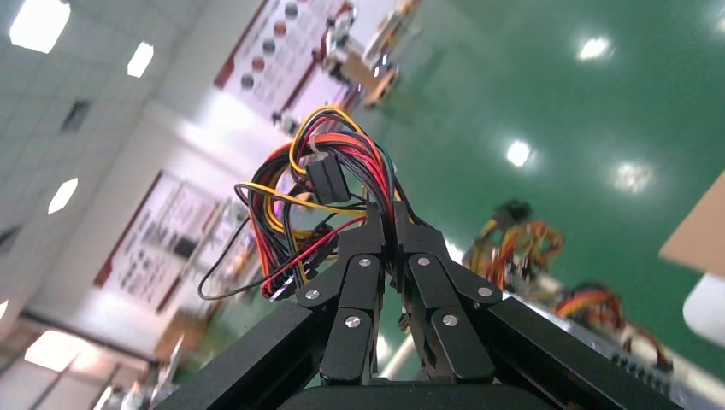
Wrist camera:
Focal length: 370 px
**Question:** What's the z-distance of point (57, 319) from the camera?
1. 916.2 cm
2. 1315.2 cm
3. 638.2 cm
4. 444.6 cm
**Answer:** 4

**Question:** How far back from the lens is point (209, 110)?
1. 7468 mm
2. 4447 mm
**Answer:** 2

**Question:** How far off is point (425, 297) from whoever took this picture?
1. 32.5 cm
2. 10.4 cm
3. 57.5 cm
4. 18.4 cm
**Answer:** 2

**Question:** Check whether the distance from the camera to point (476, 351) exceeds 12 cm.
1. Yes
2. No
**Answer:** 2

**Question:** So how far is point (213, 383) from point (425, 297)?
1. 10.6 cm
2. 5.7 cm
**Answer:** 2

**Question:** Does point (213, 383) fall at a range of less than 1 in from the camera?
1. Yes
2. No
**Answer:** 2

